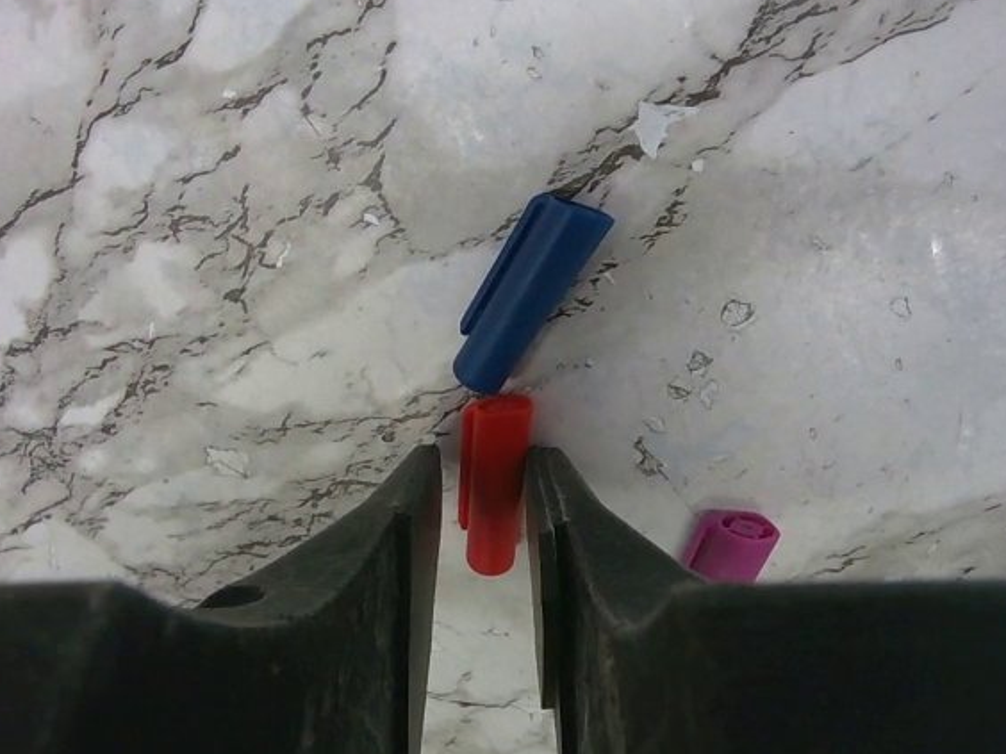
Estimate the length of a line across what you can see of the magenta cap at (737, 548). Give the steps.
Real size: about 1.6 cm
Opposite edges: (691, 526), (765, 562)
Size in the image = sqrt((765 - 691)^2 + (562 - 526)^2) = 82 px
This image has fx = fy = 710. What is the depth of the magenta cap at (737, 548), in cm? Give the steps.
Depth = focal length * real size / size in the image = 710 * 1.6 / 82 = 13.9 cm
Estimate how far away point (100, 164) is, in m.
0.143
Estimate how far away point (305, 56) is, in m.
0.127
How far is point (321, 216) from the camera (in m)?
0.139
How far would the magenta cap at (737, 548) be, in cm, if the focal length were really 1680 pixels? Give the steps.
Depth = focal length * real size / size in the image = 1680 * 1.6 / 82 = 32.8 cm
